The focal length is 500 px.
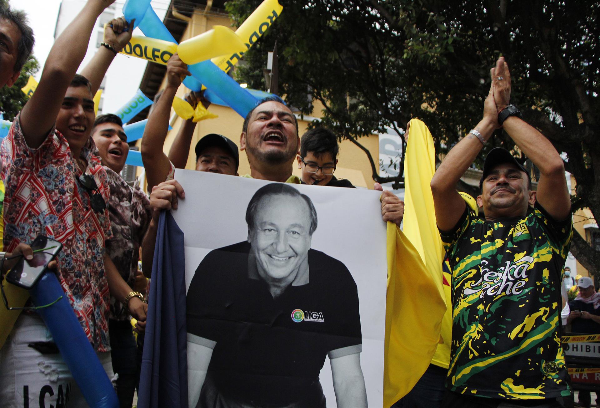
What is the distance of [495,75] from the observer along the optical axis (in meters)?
2.74

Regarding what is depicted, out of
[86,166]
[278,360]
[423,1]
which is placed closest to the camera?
[278,360]

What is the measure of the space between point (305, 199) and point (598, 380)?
593 cm

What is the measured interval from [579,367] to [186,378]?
623 cm

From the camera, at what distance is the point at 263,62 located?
8734 millimetres

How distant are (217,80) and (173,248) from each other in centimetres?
152

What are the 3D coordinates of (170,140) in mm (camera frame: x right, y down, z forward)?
(-4013, -1980, 15383)

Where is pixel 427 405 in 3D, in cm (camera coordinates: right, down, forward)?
(73, 116, 286)

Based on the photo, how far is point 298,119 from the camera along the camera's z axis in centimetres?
1361

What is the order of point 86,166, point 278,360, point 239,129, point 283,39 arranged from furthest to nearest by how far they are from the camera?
point 239,129 > point 283,39 > point 86,166 > point 278,360

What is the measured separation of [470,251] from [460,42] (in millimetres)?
5578

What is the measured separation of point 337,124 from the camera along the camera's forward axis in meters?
10.0

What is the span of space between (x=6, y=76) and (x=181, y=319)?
1.21 m

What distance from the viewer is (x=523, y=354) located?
7.50 ft

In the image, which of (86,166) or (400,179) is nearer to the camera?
(86,166)

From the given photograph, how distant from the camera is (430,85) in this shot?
25.6ft

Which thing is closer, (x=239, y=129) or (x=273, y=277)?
(x=273, y=277)

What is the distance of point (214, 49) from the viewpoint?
249 centimetres

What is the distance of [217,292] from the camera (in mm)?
1930

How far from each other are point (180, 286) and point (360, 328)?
730mm

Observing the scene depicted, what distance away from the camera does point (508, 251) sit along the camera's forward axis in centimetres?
250

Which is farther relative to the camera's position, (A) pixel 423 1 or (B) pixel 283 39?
(B) pixel 283 39

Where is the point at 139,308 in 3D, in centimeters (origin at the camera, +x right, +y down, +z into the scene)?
(-69, 45, 213)
